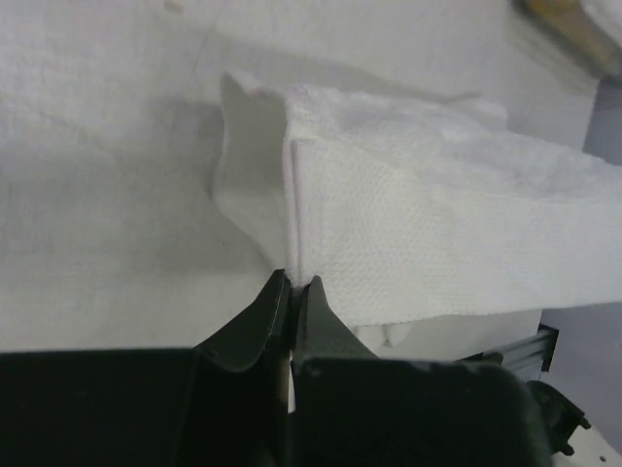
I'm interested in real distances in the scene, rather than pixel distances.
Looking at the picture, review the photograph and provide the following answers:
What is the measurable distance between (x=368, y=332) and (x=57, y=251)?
1.039 ft

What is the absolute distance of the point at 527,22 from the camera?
488mm

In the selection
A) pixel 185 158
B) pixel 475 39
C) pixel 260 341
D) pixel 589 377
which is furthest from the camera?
pixel 589 377

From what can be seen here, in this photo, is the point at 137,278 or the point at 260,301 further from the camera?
the point at 137,278

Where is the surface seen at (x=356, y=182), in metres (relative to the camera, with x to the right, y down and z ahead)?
(0.022, -0.026, 0.181)

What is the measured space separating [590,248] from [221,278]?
10.95 inches

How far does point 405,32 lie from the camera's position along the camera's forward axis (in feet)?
1.228

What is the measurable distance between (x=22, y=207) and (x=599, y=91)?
0.867 meters

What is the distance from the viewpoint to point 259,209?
31.7cm

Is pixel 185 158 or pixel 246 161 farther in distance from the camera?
pixel 246 161

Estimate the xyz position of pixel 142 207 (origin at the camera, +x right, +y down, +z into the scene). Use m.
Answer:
(-0.118, -0.021, 0.271)

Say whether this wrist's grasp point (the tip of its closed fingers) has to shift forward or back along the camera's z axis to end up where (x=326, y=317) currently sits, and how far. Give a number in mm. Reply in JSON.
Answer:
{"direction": "back", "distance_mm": 53}

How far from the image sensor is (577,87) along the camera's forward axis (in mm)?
606

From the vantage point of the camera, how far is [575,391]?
736 millimetres

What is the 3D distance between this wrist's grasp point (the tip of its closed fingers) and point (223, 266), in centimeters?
17.9

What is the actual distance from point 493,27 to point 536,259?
0.340 metres

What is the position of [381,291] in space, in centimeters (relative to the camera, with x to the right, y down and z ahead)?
(3.8, 2.8, 20.1)

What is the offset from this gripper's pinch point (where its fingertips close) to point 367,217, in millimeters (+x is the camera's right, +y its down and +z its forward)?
(34, -27, 38)

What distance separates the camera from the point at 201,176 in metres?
0.289

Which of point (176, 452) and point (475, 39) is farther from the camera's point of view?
point (475, 39)

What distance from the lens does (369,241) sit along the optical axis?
19.0 centimetres

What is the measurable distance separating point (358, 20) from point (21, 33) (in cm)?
25.3

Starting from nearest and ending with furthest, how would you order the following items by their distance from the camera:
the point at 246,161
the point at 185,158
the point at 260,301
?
the point at 260,301, the point at 185,158, the point at 246,161

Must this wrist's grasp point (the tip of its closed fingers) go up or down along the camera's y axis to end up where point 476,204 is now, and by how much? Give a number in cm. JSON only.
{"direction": "up", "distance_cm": 3.7}

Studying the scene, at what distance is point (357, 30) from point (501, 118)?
26.2cm

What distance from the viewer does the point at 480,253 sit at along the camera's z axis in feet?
0.742

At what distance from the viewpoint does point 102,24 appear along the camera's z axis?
0.234 m
